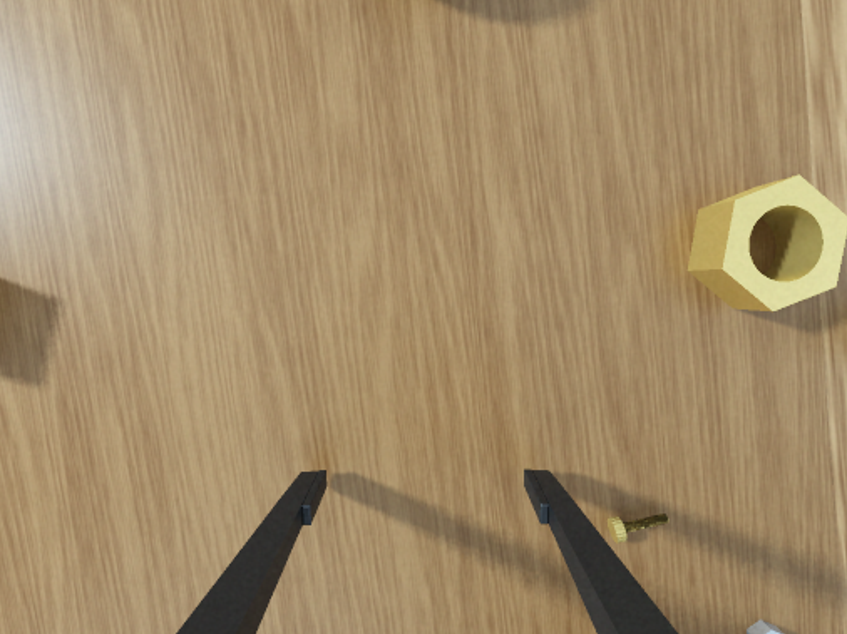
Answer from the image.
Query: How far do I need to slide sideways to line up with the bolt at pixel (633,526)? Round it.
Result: Roughly 6 centimetres right.
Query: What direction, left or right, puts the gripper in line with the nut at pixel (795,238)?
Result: Right, as far as I can tell.
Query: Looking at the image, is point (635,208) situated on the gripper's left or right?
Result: For point (635,208), it's right.
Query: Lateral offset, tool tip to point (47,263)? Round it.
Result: Estimate: 11 centimetres left.
